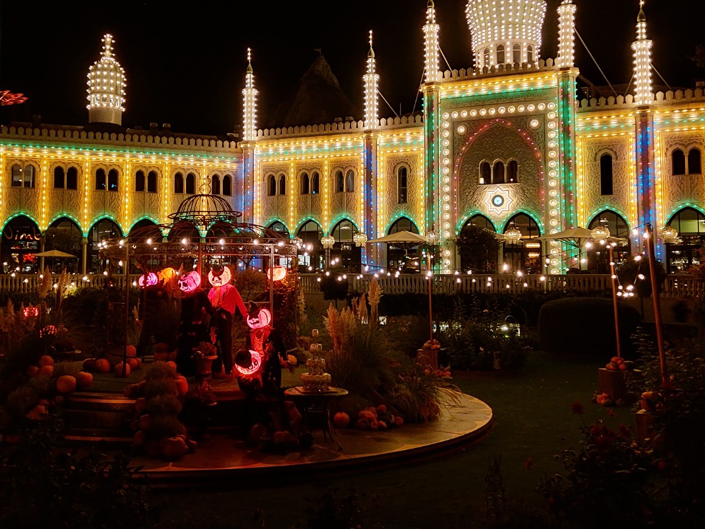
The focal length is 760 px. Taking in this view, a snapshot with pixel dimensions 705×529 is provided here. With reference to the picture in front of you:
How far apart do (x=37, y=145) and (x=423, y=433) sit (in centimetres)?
3019

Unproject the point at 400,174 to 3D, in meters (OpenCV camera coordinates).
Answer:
(2.24, -4.20, 35.49)

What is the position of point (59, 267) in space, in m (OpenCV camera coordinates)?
(-13.74, 0.13, 35.24)

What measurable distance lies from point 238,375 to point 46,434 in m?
5.42

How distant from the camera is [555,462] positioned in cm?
950

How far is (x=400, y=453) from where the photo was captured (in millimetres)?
9299

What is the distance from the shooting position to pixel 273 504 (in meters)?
7.61

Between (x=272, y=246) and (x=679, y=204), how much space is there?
24.3 m

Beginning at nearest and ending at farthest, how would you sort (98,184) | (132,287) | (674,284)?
1. (132,287)
2. (674,284)
3. (98,184)

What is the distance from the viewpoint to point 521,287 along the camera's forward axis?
83.1ft

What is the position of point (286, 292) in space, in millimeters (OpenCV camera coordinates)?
(-1085, 455, 12599)

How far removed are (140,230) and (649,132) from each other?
2503 cm

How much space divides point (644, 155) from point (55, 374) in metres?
27.0

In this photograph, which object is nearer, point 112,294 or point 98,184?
point 112,294

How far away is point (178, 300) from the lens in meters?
13.4

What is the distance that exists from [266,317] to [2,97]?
36849 mm

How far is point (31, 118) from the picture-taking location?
47.0 meters

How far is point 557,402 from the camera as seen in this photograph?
13.5 metres

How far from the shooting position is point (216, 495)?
7886mm

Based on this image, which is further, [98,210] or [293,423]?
[98,210]

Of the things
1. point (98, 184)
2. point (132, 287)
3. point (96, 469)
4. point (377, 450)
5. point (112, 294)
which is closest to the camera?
point (96, 469)

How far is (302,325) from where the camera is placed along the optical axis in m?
15.3

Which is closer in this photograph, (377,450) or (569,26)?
(377,450)
